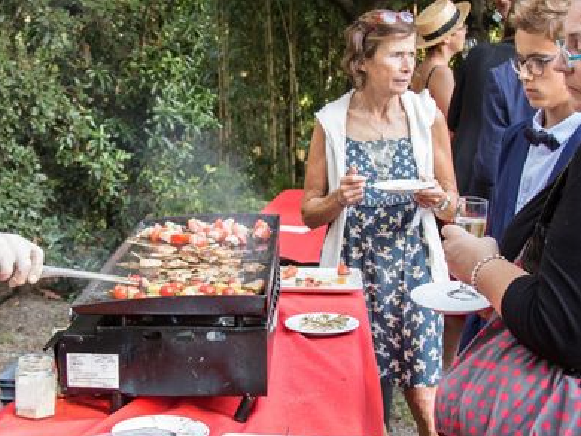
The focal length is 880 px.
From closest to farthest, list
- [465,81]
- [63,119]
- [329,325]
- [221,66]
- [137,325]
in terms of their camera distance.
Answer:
[137,325]
[329,325]
[465,81]
[63,119]
[221,66]

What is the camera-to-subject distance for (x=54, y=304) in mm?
6563

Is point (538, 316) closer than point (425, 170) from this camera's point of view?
Yes

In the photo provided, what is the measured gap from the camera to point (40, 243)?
19.3ft

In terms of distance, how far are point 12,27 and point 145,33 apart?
0.96 m

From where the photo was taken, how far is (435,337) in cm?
357

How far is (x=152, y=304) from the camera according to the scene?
2113 millimetres

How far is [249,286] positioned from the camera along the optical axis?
248 cm

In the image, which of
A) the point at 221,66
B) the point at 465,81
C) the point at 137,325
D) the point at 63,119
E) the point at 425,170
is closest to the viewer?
the point at 137,325

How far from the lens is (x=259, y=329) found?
2.16 metres

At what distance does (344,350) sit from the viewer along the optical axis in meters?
2.69

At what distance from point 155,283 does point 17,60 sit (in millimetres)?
3516

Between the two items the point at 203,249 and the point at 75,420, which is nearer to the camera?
the point at 75,420

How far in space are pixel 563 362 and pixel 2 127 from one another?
4.64 meters

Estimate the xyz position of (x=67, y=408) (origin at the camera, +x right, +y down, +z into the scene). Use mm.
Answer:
(-577, 494, 2309)

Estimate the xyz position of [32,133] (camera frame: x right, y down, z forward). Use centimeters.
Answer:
(-170, -56, 580)

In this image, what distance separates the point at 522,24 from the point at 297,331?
1175 mm

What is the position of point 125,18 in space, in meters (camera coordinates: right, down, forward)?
(-1.13, -1.37, 6.03)

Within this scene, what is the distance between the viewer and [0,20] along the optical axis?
5486 mm

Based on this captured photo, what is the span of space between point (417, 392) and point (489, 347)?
183 cm

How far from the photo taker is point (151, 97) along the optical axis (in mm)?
6231

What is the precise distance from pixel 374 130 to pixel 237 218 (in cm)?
75

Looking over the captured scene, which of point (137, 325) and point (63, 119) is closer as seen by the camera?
point (137, 325)
